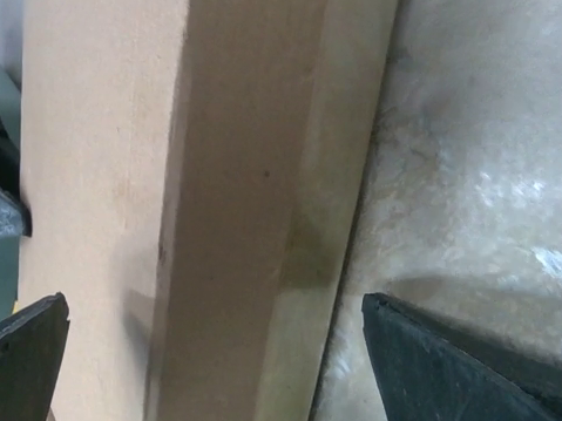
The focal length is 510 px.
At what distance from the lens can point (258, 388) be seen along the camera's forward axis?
159 mm

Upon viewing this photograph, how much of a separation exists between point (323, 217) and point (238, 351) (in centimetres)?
4.6

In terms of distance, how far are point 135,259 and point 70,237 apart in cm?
7.0

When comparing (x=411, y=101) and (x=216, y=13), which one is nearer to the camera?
(x=216, y=13)

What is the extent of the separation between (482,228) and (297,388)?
0.078 m

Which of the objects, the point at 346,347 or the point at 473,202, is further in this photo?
the point at 346,347

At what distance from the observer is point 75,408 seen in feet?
0.650

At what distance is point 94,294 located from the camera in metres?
0.177

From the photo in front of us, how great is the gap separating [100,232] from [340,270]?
81mm

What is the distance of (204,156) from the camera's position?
0.125m

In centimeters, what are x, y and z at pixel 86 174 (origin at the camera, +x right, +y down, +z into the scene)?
(-7.1, -1.3, 17.9)

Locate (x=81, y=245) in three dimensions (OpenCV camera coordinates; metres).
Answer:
(-0.076, 0.013, 0.188)

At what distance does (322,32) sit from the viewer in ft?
0.417

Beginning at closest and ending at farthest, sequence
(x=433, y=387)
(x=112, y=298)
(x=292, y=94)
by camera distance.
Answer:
(x=433, y=387)
(x=292, y=94)
(x=112, y=298)

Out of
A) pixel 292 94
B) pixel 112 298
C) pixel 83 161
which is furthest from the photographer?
pixel 83 161

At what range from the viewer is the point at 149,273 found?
0.137m

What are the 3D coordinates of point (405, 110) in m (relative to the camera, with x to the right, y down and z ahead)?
(0.034, -0.028, 0.144)

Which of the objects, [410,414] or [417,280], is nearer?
[410,414]

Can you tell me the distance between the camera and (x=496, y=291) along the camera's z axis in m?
0.128

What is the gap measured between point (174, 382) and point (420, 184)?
0.287 feet

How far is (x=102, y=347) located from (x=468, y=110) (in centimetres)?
13.5

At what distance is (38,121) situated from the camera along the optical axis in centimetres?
23.9

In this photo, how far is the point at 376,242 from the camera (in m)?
0.156
